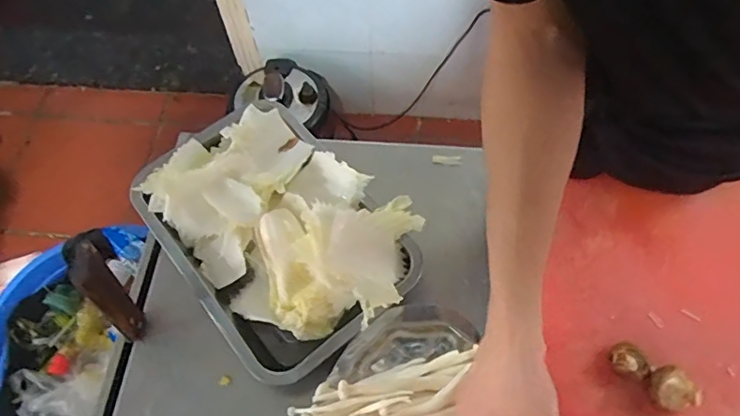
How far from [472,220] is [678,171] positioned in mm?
217

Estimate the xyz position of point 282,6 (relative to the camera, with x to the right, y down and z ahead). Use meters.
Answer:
(-0.214, -0.493, 1.290)

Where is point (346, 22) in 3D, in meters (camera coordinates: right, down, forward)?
(-0.061, -0.477, 1.358)

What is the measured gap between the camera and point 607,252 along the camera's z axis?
0.570 m

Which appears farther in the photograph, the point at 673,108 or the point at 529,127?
the point at 673,108

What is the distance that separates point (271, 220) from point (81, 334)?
621mm

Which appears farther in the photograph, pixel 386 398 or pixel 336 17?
pixel 336 17

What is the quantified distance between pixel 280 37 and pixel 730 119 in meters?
1.104

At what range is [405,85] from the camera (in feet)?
4.959

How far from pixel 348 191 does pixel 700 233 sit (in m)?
0.387

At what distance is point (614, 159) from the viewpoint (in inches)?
21.09

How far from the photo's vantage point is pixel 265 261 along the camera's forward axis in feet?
1.828

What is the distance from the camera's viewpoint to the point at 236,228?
0.563 metres

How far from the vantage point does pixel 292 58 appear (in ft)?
4.544

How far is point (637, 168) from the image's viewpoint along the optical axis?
1.789 ft

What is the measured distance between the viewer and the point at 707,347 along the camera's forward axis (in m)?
0.520

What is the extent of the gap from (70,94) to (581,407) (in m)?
1.897

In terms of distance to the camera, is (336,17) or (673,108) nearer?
(673,108)

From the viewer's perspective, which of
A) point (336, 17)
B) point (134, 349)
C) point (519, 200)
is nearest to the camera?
point (519, 200)

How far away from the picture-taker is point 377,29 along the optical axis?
1411mm

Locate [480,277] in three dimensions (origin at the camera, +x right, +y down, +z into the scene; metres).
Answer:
(0.122, 0.077, 0.585)

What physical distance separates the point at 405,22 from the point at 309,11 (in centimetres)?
26.0

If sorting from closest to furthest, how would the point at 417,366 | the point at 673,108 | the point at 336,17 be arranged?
the point at 673,108 < the point at 417,366 < the point at 336,17
